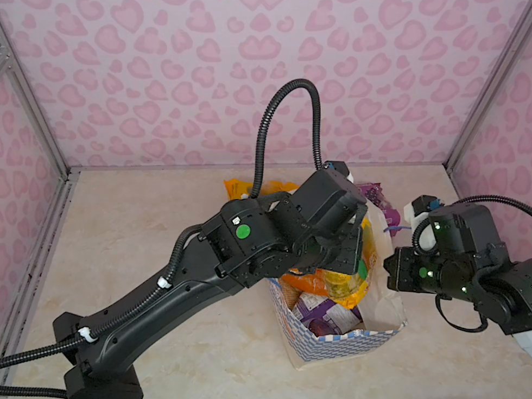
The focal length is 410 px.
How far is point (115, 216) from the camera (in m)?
1.115
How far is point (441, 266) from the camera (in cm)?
56.5
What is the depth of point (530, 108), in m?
0.956
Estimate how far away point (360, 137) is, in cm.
119.2
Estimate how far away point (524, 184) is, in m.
0.984
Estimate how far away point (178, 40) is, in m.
0.962
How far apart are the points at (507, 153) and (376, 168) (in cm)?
33.5
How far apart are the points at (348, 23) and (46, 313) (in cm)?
97.1
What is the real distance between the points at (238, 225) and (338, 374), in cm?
59.3
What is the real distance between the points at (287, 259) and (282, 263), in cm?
0.7
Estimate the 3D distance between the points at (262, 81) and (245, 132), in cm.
16.7
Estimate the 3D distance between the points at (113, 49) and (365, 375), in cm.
92.8
